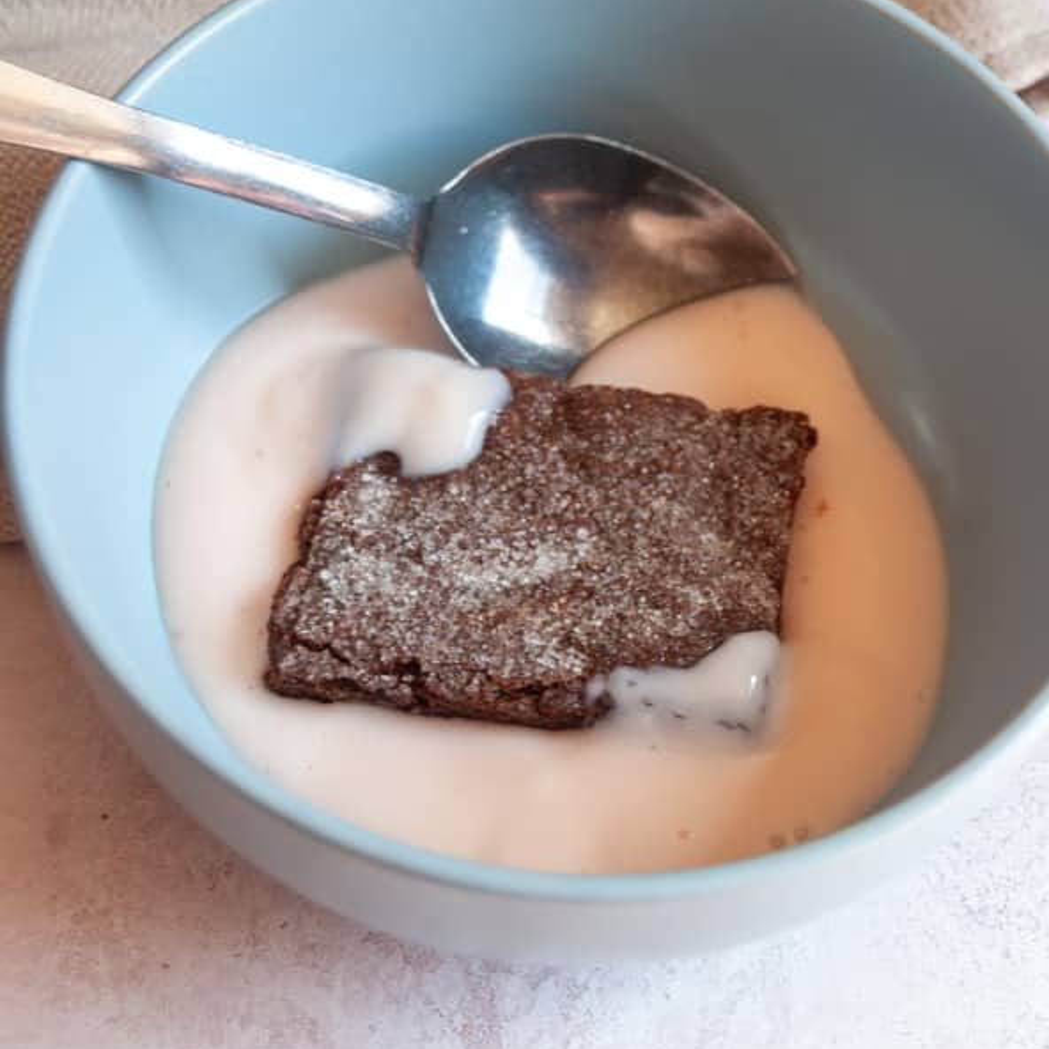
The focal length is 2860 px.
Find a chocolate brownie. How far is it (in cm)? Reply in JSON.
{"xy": [543, 557], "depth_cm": 36.0}
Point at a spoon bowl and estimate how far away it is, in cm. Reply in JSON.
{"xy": [580, 250], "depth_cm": 39.6}
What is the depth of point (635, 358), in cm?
39.2
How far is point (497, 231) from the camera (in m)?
0.391
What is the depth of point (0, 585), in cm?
37.1
